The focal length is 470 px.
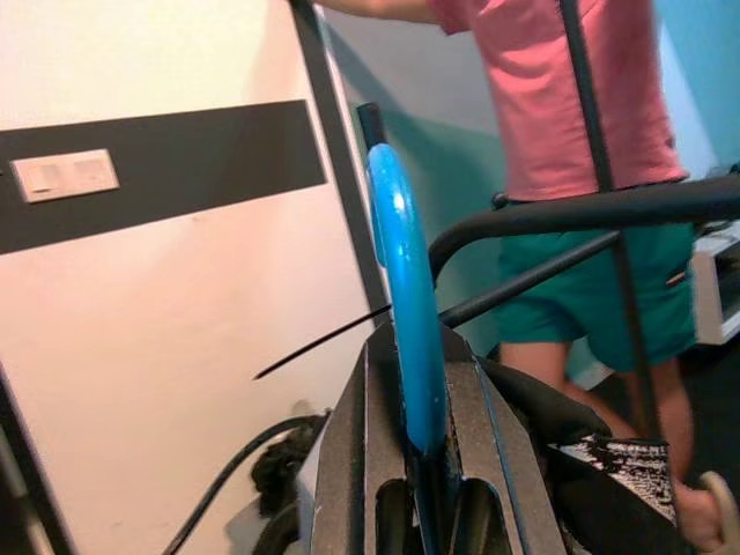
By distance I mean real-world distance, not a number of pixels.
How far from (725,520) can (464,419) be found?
110.9 cm

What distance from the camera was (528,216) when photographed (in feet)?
1.016

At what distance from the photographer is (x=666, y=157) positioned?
2.666 ft

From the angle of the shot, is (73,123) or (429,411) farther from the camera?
(73,123)

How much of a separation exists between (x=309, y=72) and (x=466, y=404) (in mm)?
1179

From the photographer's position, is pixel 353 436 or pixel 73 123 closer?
pixel 353 436

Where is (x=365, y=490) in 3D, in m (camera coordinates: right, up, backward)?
(0.000, -0.031, -0.064)

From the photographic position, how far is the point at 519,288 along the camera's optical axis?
1.374 feet

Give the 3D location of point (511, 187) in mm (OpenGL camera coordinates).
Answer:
(283, 165, -921)

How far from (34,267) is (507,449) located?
1034 mm

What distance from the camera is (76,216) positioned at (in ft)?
2.972

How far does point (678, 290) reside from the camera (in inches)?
32.34

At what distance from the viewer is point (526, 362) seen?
2.846ft

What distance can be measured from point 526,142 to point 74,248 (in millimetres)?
887

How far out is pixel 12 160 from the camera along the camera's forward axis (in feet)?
2.804

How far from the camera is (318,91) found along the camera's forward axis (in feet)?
3.742

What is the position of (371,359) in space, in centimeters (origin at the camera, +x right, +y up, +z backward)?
(0.0, -1.6, -8.4)

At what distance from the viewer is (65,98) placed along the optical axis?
88.7 cm

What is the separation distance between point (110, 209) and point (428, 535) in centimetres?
102.4

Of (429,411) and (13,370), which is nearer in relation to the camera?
(429,411)

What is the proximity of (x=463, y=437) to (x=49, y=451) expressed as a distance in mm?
1105
